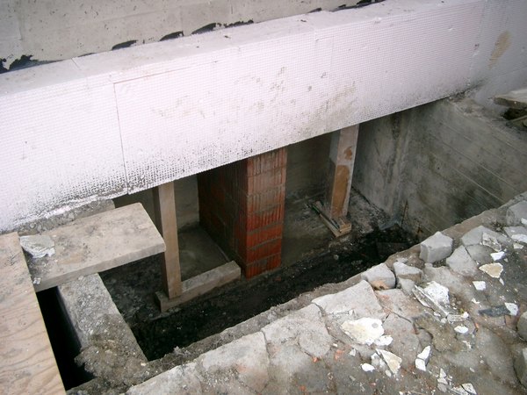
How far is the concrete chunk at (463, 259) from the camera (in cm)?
238.8
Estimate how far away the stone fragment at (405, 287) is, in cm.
223.6
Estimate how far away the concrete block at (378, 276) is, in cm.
235.6
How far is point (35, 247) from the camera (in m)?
2.345
